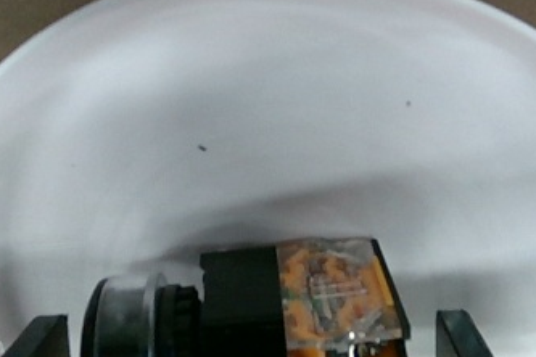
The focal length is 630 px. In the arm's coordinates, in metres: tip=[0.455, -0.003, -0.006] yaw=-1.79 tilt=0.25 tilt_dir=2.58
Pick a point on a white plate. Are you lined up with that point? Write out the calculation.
White plate: at (245, 103)
Where the gripper would land: (252, 323)
Gap right in the image ≈ 0.001 m
Gap up in the image ≈ 0.062 m
Image right, in the arm's axes = (cos(yaw), sin(yaw)) = (cos(-1.79), sin(-1.79)) = (-0.217, -0.976)
Image up, in the arm's axes = (-sin(yaw), cos(yaw)) = (0.976, -0.217)
Move = gap right * image right + gap up * image up = 0.001 * (-0.217, -0.976) + 0.062 * (0.976, -0.217) = (0.060, -0.014) m
New position = tip + move = (0.455, -0.003) + (0.060, -0.014) = (0.515, -0.017) m
Distance to move = sqrt(0.060^2 + (-0.014)^2) = 0.062 m
Lined up (within 0.02 m)? 0.062 >= 0.02, so no
